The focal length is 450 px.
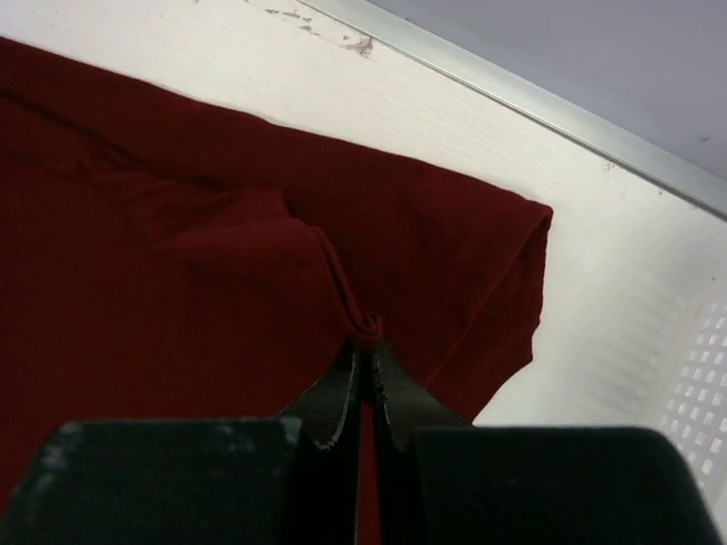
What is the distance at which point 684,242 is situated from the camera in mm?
276

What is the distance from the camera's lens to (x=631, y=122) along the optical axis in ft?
0.878

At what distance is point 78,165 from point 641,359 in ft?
1.135

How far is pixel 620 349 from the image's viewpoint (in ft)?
0.905

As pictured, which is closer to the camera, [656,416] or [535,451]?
[535,451]

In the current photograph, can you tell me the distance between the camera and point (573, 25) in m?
0.217

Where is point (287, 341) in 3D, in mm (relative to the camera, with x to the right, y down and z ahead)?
(-45, 32, 236)

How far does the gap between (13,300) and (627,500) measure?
0.302 m

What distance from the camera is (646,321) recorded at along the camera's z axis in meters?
0.276

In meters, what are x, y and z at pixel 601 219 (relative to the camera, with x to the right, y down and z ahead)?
(0.141, -0.037, 0.274)

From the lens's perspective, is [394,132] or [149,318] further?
[394,132]

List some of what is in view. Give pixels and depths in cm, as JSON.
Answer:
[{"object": "sleeve", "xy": [489, 261], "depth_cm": 24.4}]

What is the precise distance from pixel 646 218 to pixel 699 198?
0.120 ft

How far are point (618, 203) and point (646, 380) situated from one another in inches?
4.42

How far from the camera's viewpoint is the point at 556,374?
10.82 inches

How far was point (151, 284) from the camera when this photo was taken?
0.788 ft

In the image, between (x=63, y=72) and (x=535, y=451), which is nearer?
(x=535, y=451)

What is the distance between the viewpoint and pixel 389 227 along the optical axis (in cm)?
24.6
